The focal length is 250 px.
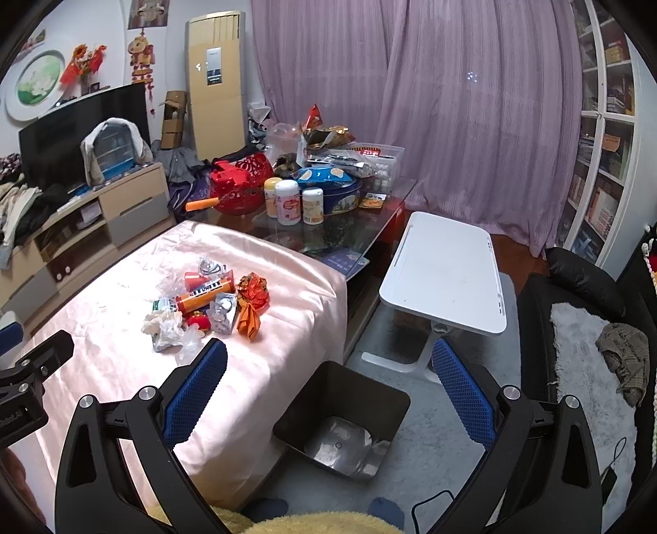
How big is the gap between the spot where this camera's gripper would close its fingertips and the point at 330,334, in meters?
0.303

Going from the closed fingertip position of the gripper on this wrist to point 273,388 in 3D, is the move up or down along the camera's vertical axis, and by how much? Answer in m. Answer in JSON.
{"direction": "down", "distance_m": 0.120}

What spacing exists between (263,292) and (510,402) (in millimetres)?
369

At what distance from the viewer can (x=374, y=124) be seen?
5.078ft

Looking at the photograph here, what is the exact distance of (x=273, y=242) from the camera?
56.4cm

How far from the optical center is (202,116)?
1.526 meters

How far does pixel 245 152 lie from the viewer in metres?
1.733

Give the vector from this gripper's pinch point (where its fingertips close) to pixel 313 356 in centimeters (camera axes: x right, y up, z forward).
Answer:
(-2.5, -10.5, 27.3)

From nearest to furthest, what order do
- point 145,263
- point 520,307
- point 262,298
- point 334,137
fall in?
1. point 262,298
2. point 145,263
3. point 334,137
4. point 520,307

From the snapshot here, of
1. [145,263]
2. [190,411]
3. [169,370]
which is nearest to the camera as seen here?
[190,411]

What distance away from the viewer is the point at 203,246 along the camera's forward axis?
0.533 metres

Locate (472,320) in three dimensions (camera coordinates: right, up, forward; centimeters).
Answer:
(34.4, -11.7, 52.1)

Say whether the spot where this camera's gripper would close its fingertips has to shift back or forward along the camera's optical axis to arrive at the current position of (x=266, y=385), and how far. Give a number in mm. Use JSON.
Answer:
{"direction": "forward", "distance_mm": 160}

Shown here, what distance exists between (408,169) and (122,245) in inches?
77.96

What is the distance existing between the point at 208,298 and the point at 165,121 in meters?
1.848

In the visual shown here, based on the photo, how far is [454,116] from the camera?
1.214m

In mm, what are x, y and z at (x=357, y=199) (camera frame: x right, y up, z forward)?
(86, 207, 709)

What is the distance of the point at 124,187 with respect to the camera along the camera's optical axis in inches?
43.53

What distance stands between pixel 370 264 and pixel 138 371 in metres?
0.667

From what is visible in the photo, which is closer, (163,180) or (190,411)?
(190,411)

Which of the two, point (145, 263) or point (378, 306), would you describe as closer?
point (145, 263)

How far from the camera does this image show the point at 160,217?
1.418m

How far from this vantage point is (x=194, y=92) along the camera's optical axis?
1.387 meters

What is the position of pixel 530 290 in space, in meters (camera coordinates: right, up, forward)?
(0.810, -0.078, 0.767)

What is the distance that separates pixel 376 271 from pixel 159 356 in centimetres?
61.7

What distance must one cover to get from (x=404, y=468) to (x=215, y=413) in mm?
509

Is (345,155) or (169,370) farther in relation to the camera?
(345,155)
